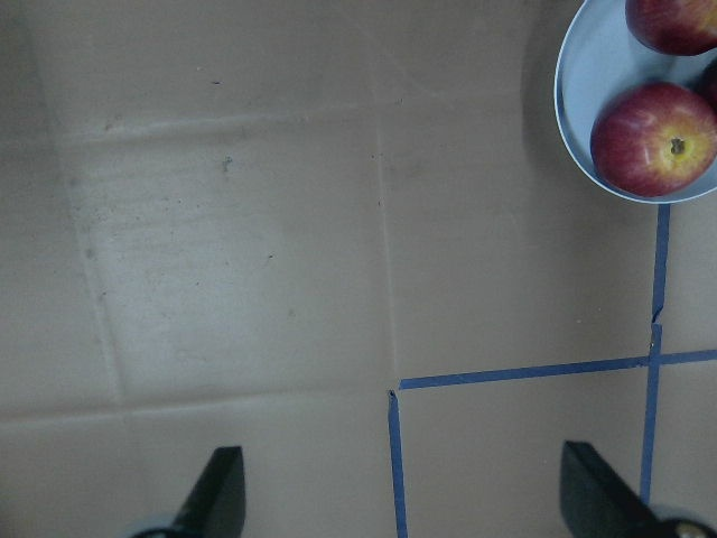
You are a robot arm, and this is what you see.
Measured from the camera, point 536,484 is 50.0 centimetres away.
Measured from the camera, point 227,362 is 45.9 centimetres away.
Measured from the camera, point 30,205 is 41.7 centimetres away.
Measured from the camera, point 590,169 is 40.6 centimetres away.
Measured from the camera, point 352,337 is 45.5 centimetres away.
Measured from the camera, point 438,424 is 48.0 centimetres away.
